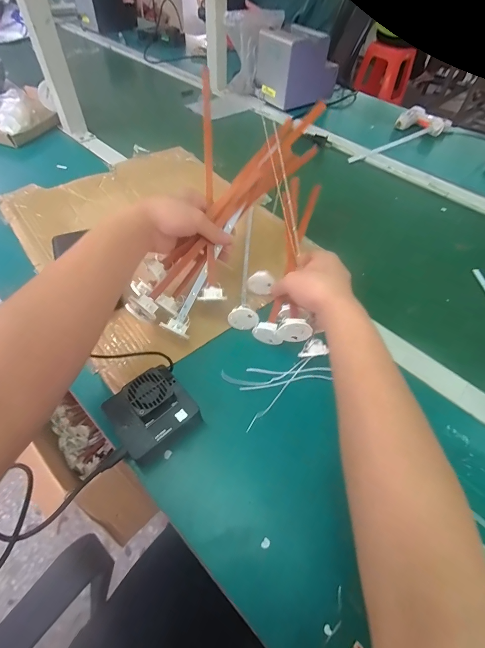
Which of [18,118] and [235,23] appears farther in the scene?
[235,23]

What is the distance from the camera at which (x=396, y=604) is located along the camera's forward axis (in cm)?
18.9

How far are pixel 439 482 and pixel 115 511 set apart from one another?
765 mm

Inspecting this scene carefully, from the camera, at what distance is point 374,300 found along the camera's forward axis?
0.478 metres

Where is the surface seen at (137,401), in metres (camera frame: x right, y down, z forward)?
(-0.103, 0.076, 0.315)

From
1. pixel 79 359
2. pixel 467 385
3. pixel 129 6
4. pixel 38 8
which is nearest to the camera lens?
pixel 79 359

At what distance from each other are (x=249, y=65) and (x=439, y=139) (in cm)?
54.9

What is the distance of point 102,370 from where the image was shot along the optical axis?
0.378m

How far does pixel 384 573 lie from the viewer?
0.201m

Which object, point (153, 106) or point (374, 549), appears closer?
point (374, 549)

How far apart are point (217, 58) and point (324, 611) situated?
114.9 cm

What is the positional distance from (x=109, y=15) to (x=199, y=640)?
6.053 feet

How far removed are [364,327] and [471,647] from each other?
0.657 ft

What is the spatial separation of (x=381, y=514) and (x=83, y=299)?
28.4 cm

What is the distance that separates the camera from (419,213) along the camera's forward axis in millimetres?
620

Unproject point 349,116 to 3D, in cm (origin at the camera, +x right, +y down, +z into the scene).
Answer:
(33.3, -64.7, 99.6)

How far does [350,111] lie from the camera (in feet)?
3.244

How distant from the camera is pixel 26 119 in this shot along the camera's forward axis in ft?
2.287

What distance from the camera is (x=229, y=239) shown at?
1.330ft

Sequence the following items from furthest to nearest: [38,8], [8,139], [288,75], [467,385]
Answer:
[288,75] > [8,139] > [38,8] > [467,385]

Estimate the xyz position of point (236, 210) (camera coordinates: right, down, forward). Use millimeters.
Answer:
(-8, -147, 417)

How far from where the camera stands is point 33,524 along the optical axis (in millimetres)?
942
